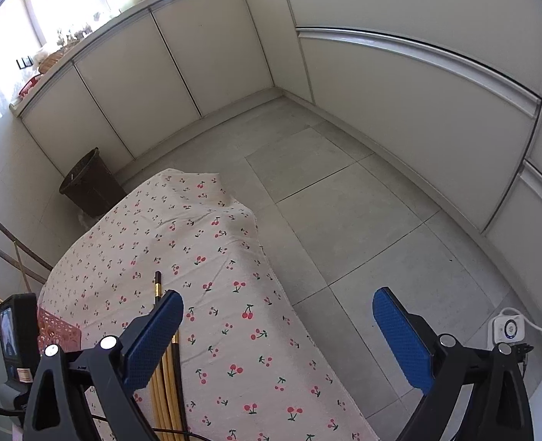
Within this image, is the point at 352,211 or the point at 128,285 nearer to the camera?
the point at 128,285

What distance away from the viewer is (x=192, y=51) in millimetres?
816

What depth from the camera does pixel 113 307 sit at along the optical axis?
0.298 meters

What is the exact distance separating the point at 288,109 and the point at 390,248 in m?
0.849

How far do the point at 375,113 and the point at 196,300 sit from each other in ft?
1.970

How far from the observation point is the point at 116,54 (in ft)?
2.173

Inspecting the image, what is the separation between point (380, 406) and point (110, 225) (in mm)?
666

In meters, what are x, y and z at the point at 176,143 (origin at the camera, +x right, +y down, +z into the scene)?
(-0.489, -0.396, 1.114)

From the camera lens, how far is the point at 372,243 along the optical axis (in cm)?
52.9

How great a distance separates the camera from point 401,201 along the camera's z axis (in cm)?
57.4

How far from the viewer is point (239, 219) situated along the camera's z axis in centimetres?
36.6

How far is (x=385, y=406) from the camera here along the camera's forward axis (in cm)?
30.8

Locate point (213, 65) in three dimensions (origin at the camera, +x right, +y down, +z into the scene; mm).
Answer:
(-269, -715, 906)

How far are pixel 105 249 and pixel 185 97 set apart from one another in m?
0.860

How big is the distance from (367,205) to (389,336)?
563 mm

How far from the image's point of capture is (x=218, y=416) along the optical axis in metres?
0.175

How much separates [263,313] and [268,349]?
4.1 cm

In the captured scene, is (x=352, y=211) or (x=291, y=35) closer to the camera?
(x=352, y=211)

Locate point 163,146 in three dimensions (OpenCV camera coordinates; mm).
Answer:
(-552, -380, 1087)

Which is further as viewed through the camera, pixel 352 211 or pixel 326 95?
pixel 326 95

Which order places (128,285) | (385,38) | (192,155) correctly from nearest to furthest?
(128,285), (385,38), (192,155)

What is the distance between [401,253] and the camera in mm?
490

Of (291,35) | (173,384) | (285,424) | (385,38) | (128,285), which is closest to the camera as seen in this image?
(285,424)
